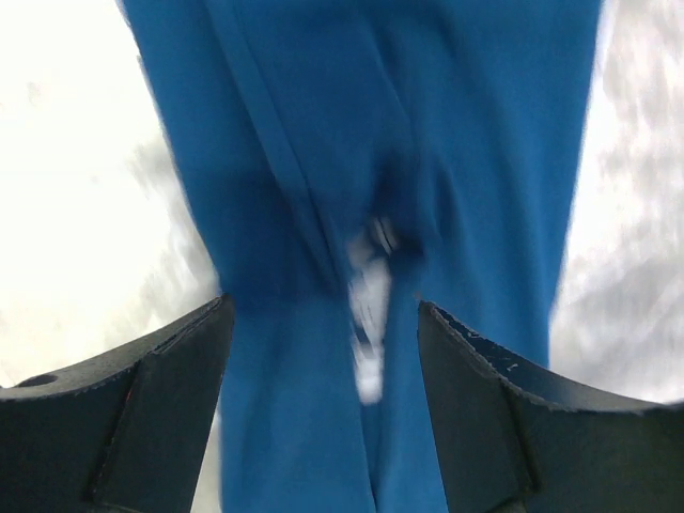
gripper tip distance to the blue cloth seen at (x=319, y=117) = 8 cm
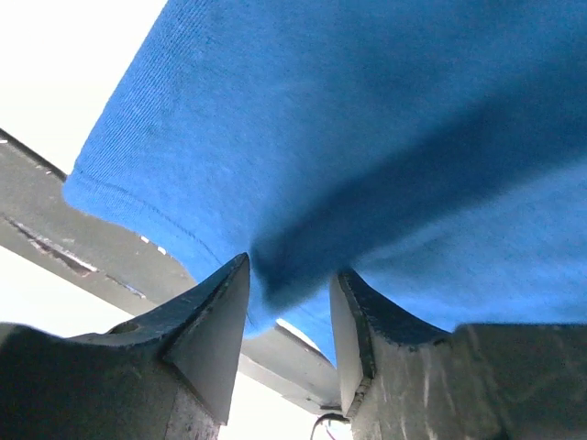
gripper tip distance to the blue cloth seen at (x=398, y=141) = 7 cm
